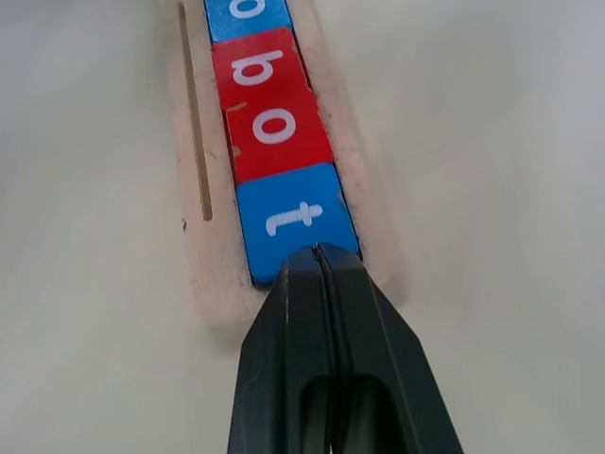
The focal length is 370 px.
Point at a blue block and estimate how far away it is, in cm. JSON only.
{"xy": [293, 210], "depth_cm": 10.5}
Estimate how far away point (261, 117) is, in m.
0.120
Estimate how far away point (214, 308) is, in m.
0.102
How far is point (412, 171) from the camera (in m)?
0.121
